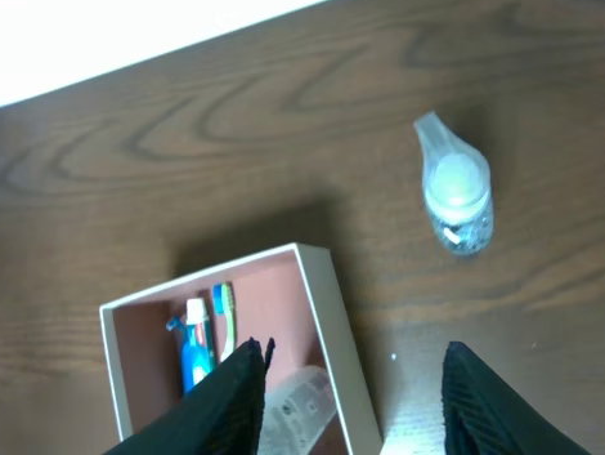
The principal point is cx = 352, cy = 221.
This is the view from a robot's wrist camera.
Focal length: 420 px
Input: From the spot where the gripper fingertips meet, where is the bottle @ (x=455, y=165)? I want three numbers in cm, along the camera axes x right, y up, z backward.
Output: (5.6, 6.5, -13.4)
